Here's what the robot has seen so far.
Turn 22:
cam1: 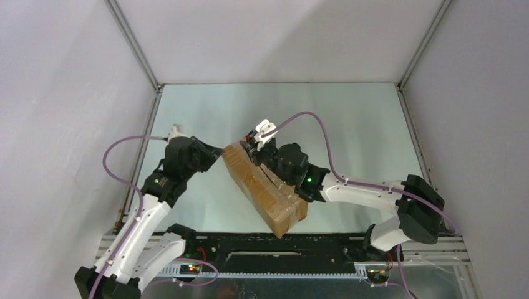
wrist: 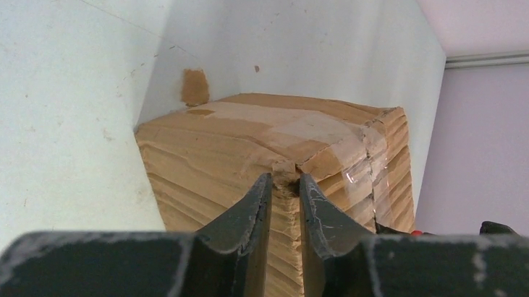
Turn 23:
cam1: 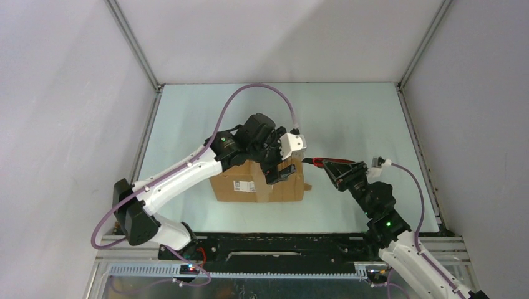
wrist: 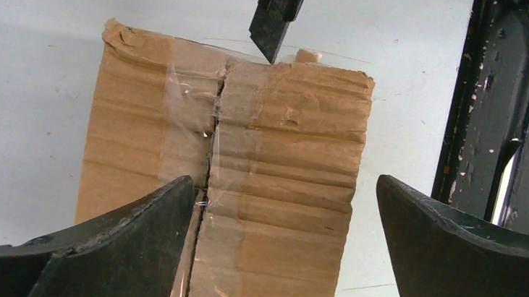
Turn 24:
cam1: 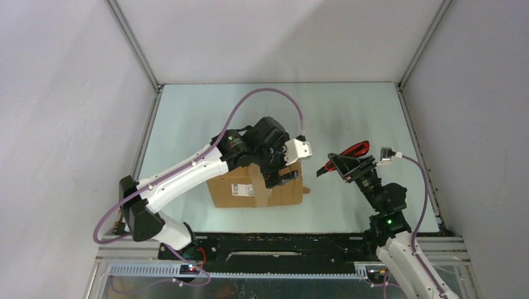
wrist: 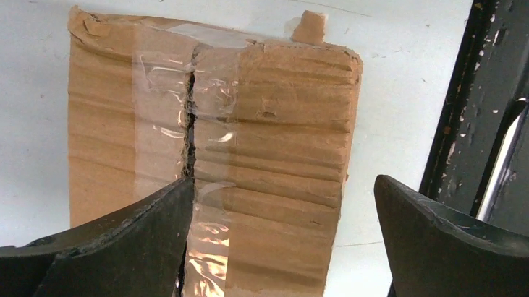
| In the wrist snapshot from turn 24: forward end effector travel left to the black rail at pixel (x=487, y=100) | 15.3 cm. |
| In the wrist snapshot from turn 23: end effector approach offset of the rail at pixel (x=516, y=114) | 15.1 cm. |
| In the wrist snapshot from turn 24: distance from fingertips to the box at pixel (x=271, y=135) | 2.3 cm. |
